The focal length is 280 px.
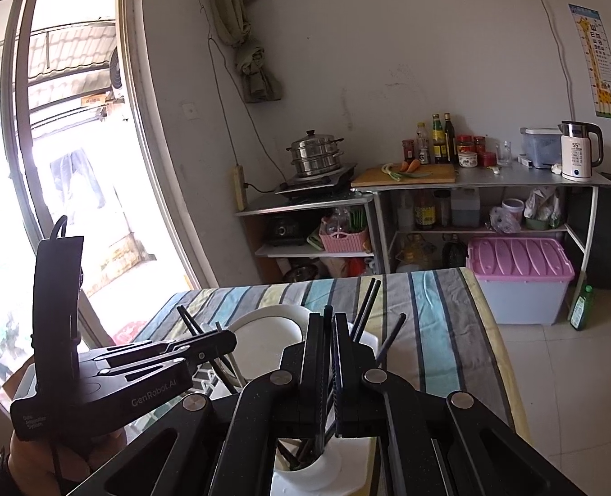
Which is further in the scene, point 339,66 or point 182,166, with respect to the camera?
point 339,66

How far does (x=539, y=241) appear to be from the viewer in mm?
1049

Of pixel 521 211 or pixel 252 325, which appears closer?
pixel 252 325

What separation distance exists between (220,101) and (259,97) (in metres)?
0.29

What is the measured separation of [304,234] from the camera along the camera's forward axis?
147.6 cm

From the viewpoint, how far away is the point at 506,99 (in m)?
0.98

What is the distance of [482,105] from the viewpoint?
41.65 inches

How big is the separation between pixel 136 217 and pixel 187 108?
2.31 m

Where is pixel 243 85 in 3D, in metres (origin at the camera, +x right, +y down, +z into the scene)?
(-0.386, -0.981, 1.448)

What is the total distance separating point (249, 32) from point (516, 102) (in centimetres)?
154.4

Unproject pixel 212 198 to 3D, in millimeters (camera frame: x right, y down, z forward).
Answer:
(-462, -245, 1316)

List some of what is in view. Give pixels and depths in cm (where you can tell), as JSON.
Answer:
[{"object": "bright window", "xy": [69, 139]}, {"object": "black chopstick", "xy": [327, 310]}, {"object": "round utensil cup", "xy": [310, 468], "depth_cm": 18.4}]

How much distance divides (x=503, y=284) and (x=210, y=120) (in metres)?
1.59

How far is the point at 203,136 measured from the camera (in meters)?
1.24

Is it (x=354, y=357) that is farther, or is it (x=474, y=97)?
(x=474, y=97)

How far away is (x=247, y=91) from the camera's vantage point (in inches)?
57.77

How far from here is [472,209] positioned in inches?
47.20

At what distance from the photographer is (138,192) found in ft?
8.57
